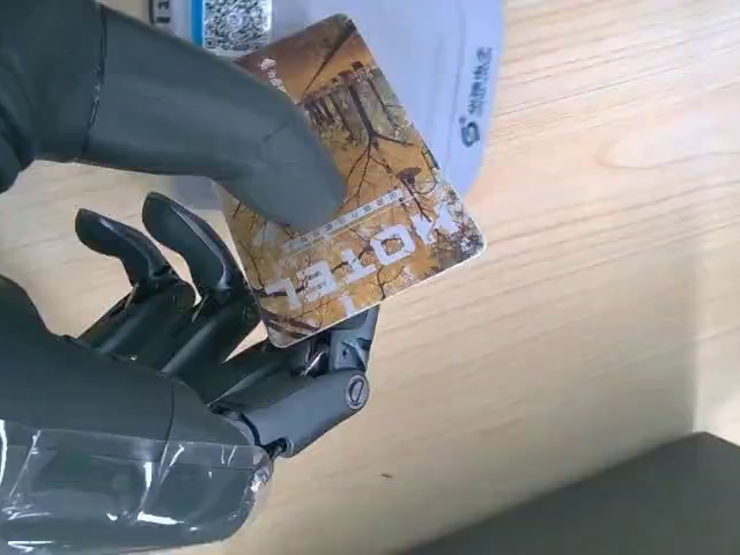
the spot at <562, 175> camera depth (metres) ... 0.261
distance from camera to the spot at <631, 402> (metres) ... 0.354
proximity winner the spot at <602, 178> vs the spot at <187, 26> ... spot at <187, 26>
